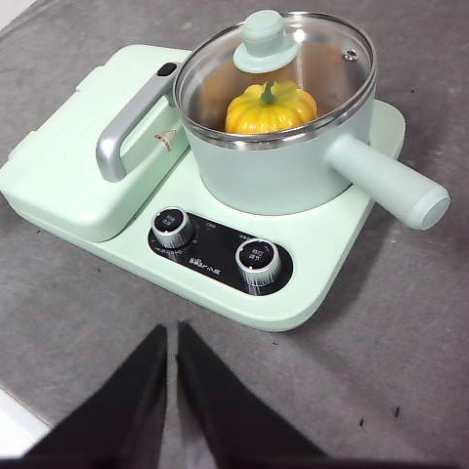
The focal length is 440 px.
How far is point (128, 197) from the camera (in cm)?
40.9
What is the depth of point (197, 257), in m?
0.372
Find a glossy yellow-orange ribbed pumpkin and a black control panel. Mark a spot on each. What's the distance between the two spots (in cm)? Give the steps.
Glossy yellow-orange ribbed pumpkin: at (270, 109), depth: about 38.4 cm
Black control panel: at (213, 256), depth: about 36.7 cm
Offset across the image: about 13.7 cm
Depth offset = 38.4 - 36.7 = 1.7 cm
Distance = sqrt(offset across the image^2 + depth offset^2) = sqrt(13.7^2 + 1.7^2) = 13.8 cm
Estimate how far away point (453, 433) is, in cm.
29.6
